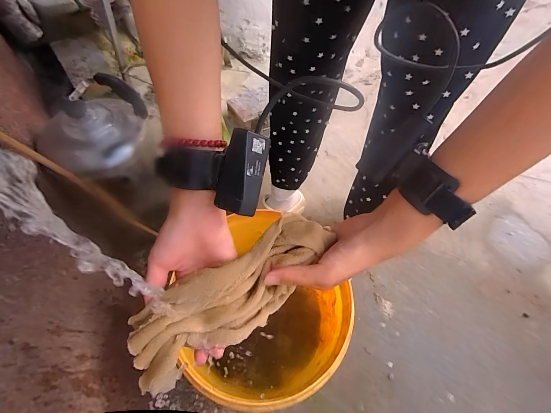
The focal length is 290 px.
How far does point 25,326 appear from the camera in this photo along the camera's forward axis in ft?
1.06

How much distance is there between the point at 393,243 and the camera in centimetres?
25.0

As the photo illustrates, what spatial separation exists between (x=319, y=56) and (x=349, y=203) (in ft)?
1.20

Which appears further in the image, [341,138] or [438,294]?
[341,138]

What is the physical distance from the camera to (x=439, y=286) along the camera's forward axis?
30.45 inches

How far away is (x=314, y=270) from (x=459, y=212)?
12.5cm

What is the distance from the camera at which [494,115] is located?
0.22m

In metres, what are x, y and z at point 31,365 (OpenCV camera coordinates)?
(-0.254, 0.166, 0.302)

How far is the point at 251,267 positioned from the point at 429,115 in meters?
0.39

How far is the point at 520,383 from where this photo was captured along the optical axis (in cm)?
66.2

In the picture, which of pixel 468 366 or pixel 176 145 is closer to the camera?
pixel 176 145

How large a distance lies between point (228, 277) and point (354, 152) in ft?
2.92

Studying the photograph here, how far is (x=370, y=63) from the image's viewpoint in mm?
1255

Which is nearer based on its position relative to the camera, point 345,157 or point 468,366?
point 468,366

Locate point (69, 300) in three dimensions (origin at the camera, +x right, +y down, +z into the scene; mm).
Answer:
(-312, 142, 439)

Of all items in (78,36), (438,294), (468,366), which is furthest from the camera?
(78,36)

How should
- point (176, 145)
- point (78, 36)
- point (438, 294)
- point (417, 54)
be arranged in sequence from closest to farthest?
point (176, 145) → point (417, 54) → point (438, 294) → point (78, 36)

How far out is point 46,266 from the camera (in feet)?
1.43

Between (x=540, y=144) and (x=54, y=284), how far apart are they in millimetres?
568

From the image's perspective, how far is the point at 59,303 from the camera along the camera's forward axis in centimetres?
41.2

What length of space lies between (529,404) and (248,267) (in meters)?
0.80

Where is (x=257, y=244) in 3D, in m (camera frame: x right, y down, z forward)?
(-0.018, 0.038, 0.289)

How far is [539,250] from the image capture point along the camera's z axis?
2.676 feet
